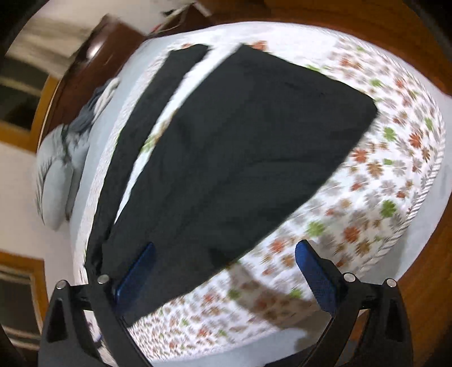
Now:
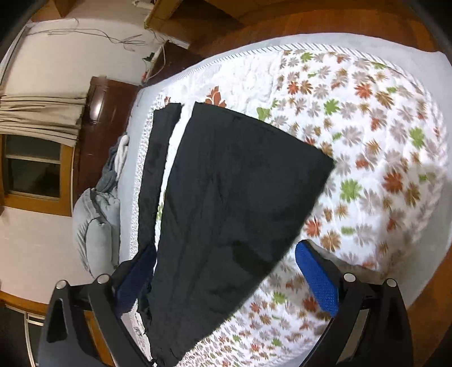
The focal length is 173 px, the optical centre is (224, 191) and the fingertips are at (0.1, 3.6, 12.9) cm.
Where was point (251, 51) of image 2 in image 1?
[306, 27]
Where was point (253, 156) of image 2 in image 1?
[299, 96]
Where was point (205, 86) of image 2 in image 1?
[249, 38]
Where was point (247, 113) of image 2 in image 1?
[298, 64]
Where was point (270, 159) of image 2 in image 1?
[318, 99]
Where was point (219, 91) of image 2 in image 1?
[265, 44]
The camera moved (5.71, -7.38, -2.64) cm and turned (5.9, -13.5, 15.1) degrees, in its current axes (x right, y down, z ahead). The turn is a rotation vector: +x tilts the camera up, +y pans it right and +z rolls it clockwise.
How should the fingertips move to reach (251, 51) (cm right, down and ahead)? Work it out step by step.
Match in image 1: (306, 27)
Lens distortion: too large to triangulate
Depth ≈ 17.3 cm
Right of the camera ≈ 3.5 cm
Down from the camera ≈ -18.8 cm
Offset = (right, down, depth) - fingertips = (3.5, -18.8, 17.3) - (0.1, 3.6, 12.9) = (3.4, -22.4, 4.4) cm
Is that point where the fingertips would close? no
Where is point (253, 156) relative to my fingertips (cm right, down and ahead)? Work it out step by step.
Match in image 1: (299, 96)
Lens distortion: too large to triangulate
Depth ≈ 14.8 cm
Right of the camera = (x - centre x) · depth / focal length = (253 - 224) · 14.8 / 173 = 2.5 cm
Down from the camera = (y - centre y) · depth / focal length = (156 - 191) · 14.8 / 173 = -3.0 cm
Offset = (right, down, depth) - fingertips = (2.5, -3.0, 14.8) - (0.1, 3.6, 12.9) = (2.4, -6.6, 1.9) cm
Is that point where the fingertips would close? no
